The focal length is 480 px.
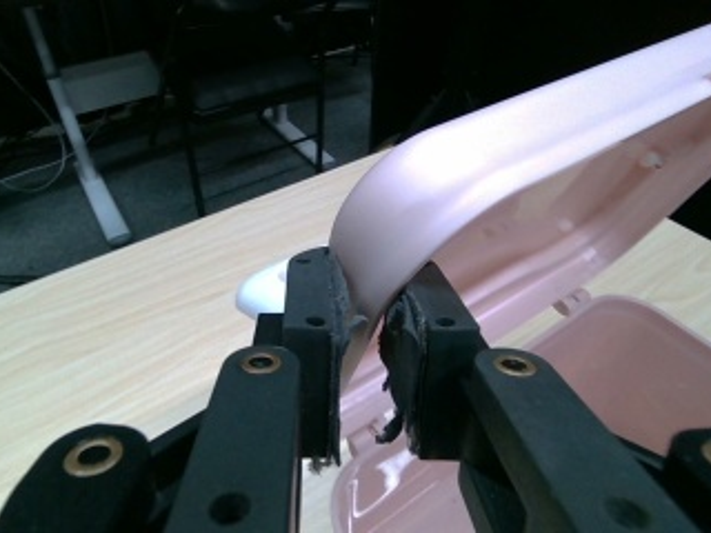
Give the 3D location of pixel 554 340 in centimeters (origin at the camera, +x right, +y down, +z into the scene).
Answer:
(11.0, 4.1, 27.7)

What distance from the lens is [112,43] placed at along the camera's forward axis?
4.960ft

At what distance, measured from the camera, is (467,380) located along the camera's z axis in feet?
0.254

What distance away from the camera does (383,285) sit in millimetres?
96

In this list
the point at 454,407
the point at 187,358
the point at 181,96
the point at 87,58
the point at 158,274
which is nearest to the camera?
the point at 454,407

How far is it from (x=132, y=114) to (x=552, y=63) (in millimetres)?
1524

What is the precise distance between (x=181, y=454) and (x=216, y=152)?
186.0 centimetres

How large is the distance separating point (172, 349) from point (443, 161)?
0.355 metres

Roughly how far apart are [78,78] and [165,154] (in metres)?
0.429

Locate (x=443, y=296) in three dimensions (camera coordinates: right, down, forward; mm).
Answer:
(16, 5, 89)

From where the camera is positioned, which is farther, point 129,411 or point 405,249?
point 129,411

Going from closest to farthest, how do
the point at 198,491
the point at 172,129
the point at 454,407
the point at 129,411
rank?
the point at 198,491 < the point at 454,407 < the point at 129,411 < the point at 172,129

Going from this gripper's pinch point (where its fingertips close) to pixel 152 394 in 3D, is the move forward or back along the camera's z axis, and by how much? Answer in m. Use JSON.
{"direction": "forward", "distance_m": 0.248}

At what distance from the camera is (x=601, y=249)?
0.267 meters

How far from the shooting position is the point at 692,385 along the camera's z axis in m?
0.276

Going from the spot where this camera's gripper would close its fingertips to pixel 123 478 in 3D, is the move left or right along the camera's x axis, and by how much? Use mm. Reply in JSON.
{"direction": "left", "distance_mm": 27}

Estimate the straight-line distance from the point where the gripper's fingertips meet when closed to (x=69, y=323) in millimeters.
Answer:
388

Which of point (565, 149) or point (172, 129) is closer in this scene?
point (565, 149)

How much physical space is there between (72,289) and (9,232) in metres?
1.277

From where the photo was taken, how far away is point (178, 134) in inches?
73.91

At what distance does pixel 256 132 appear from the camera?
6.306 feet

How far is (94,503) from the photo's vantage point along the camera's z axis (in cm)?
4.9

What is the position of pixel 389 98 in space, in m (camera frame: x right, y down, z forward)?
(0.104, -0.518, 1.503)

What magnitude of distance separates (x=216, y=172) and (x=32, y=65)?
25.55 inches

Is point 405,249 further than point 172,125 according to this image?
No

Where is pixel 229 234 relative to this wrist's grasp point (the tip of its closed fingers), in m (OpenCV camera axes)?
(-0.134, -0.042, 0.391)

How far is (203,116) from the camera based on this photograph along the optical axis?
1.198 metres
